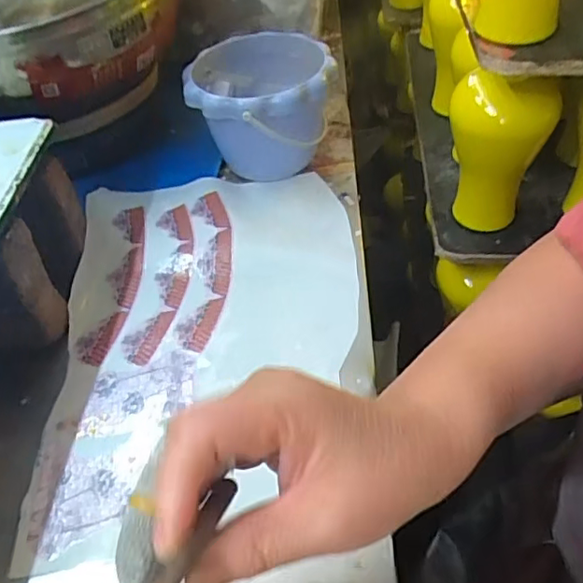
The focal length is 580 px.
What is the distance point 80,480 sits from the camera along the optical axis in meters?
0.424

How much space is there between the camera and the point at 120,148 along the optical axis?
70.7 cm

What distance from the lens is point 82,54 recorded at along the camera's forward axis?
1.802ft

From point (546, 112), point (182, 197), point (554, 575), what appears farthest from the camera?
point (182, 197)

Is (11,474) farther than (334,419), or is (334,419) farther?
(11,474)

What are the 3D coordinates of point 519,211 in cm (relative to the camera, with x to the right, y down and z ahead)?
(26.9, -9.4, 68.6)

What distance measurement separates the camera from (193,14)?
0.823 m

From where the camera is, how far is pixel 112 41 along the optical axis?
56.3 cm

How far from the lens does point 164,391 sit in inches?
18.62

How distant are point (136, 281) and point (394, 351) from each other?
75.3 centimetres

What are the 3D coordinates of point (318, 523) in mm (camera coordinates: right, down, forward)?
(10, 87, 220)

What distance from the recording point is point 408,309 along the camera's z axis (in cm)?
116.5

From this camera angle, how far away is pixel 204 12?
0.820m

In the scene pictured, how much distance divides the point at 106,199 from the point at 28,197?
0.157 m

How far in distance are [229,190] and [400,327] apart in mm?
642

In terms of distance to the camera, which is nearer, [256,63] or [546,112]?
[546,112]

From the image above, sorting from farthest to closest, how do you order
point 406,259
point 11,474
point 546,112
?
point 406,259 > point 546,112 > point 11,474

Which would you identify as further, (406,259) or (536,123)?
(406,259)

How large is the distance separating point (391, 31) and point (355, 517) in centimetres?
130.5

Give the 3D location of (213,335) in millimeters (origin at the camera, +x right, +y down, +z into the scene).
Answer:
(-68, 39, 513)

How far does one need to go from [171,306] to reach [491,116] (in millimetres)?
360

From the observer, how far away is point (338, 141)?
0.720 meters

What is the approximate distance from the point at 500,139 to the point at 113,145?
43.8 centimetres
